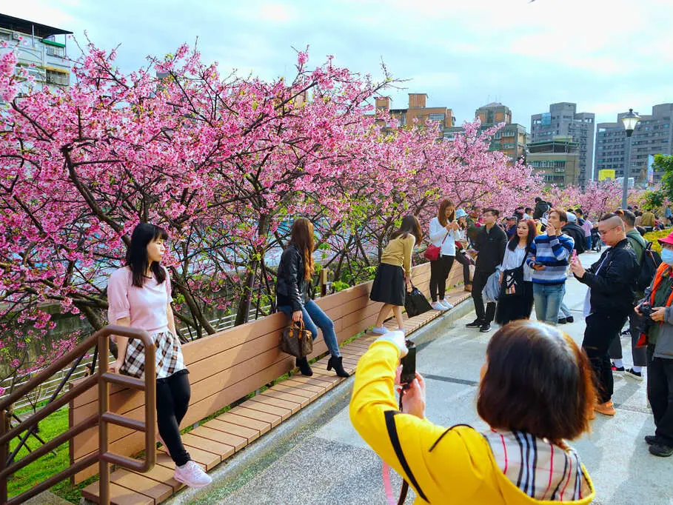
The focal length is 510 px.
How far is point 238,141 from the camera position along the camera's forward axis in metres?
4.66

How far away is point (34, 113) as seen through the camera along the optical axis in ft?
12.2

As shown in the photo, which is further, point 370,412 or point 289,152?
point 289,152

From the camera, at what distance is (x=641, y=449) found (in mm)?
4021

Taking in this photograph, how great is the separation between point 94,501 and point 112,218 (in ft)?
8.58

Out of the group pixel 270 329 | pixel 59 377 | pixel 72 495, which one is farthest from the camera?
pixel 59 377

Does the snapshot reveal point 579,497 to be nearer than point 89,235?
Yes

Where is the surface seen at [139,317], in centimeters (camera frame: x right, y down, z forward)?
(-128, 42, 337)

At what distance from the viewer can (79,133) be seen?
3785 mm

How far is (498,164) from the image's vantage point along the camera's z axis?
1591cm

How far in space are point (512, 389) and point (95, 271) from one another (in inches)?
206

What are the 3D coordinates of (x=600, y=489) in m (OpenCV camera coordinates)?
(1.82, 1.63, 3.48)

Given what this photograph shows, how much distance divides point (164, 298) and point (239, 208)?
2793 mm

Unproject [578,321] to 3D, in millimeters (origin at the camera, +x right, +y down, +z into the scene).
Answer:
(4028, 1151, 8423)

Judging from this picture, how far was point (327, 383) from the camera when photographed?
17.5ft

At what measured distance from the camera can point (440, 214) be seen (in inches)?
327

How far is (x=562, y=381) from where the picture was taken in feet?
3.99

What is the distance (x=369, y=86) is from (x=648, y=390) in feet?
15.9

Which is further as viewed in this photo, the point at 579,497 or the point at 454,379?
the point at 454,379

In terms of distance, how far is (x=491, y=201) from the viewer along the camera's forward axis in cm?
1474

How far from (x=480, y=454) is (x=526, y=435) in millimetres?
133

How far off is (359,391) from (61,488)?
3.14 meters

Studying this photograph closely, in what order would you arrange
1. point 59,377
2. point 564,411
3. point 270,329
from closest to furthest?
point 564,411 → point 270,329 → point 59,377
